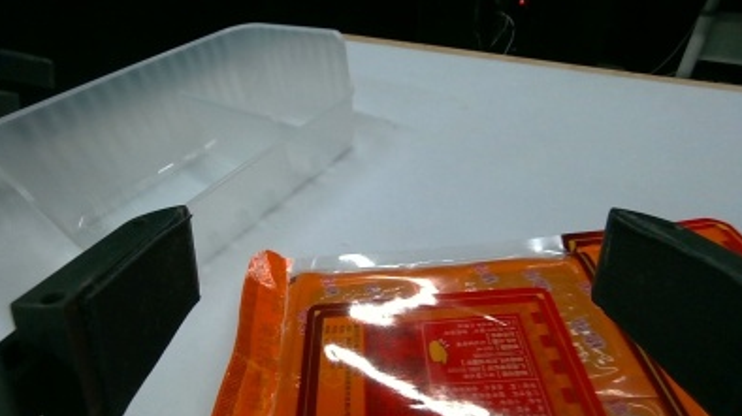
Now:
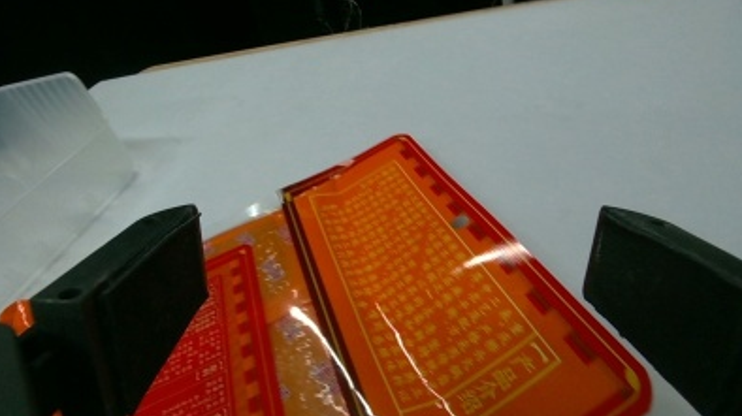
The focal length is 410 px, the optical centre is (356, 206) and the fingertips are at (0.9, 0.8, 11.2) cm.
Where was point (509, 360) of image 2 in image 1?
out of view
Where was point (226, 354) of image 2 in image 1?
out of view
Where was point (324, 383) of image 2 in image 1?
out of view
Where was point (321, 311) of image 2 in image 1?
[675, 415]
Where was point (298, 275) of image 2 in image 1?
[627, 357]
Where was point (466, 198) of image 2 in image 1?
out of view
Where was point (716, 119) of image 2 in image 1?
out of view
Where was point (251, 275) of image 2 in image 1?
[560, 331]
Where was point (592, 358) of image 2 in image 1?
out of view
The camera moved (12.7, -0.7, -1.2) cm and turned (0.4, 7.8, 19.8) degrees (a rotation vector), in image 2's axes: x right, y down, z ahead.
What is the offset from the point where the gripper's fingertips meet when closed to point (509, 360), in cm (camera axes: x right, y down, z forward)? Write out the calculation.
Same point in image 1: out of view, so can't triangulate
Depth ≈ 13.6 cm
Right of the camera = (x - centre x) * depth / focal length = (509 - 356) * 13.6 / 410 = 5.1 cm
Down from the camera = (y - centre y) * depth / focal length = (360 - 206) * 13.6 / 410 = 5.1 cm
Offset = (right, down, depth) - fingertips = (5.1, 5.1, 13.6) - (0.9, 0.8, 11.2) = (4.2, 4.3, 2.4) cm
Between the fingers? no
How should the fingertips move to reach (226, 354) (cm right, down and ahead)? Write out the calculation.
Same point in image 1: out of view, so can't triangulate
Depth ≈ 16.7 cm
Right of the camera = (x - centre x) * depth / focal length = (226 - 356) * 16.7 / 410 = -5.3 cm
Down from the camera = (y - centre y) * depth / focal length = (354 - 206) * 16.7 / 410 = 6.0 cm
Offset = (right, down, depth) - fingertips = (-5.3, 6.0, 16.7) - (0.9, 0.8, 11.2) = (-6.2, 5.2, 5.5) cm
Between the fingers? no
